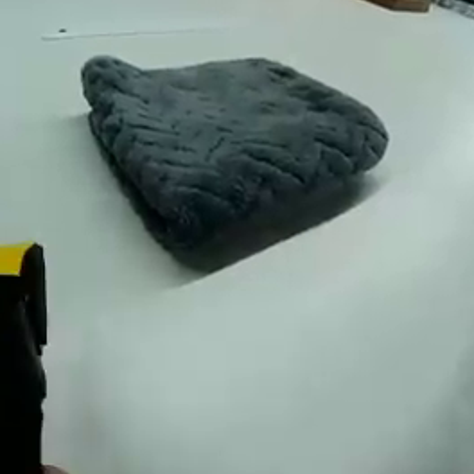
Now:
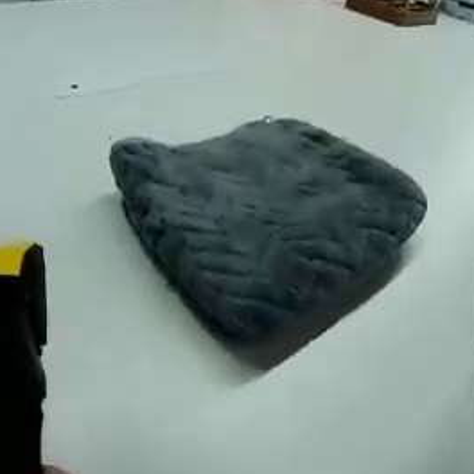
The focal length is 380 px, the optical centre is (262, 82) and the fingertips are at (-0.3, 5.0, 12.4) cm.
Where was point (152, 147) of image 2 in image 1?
[122, 65]
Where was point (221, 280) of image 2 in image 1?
[167, 171]
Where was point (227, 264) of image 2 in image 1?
[175, 158]
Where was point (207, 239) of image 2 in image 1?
[159, 136]
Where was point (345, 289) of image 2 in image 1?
[296, 199]
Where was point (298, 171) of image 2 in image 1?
[262, 96]
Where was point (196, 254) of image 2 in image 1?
[146, 147]
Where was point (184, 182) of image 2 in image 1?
[148, 95]
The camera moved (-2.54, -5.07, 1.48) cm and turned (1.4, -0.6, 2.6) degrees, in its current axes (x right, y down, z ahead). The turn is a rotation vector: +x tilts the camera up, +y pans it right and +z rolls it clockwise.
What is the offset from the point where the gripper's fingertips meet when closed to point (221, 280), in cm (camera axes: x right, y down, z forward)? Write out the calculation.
In image 1: (167, 171)
Lens distortion: too large to triangulate
Estimated depth: about 18.2 cm
Right of the camera: about -2.2 cm
Down from the camera: about 10.6 cm
Offset = (right, down, depth) - fingertips = (-2.2, 10.6, 18.2) - (-0.3, 5.0, 12.4) = (-1.9, 5.6, 5.8) cm
If I closed now, would that point be between the fingertips? no
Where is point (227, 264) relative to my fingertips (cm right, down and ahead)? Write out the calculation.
In image 1: (175, 158)
Lens distortion: too large to triangulate
Estimated depth: about 19.2 cm
Right of the camera: about -2.0 cm
Down from the camera: about 10.1 cm
Offset = (right, down, depth) - fingertips = (-2.0, 10.1, 19.2) - (-0.3, 5.0, 12.4) = (-1.7, 5.1, 6.8) cm
If I closed now, would that point be between the fingertips? no
